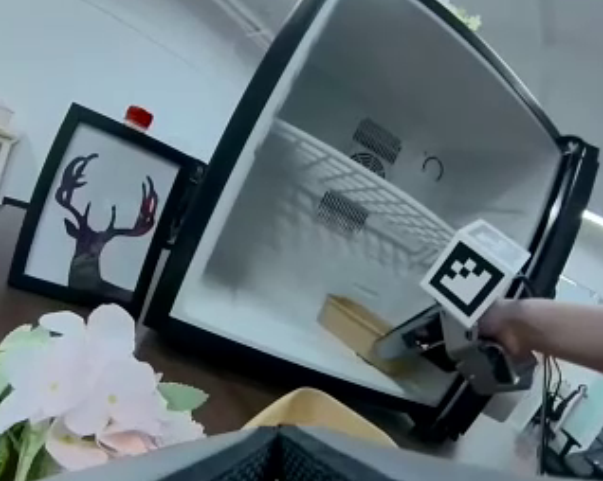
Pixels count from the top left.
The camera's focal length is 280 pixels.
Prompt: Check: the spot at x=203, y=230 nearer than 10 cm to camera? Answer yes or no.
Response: No

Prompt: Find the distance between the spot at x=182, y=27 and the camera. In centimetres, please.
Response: 255.9 cm

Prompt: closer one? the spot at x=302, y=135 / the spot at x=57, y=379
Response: The spot at x=57, y=379

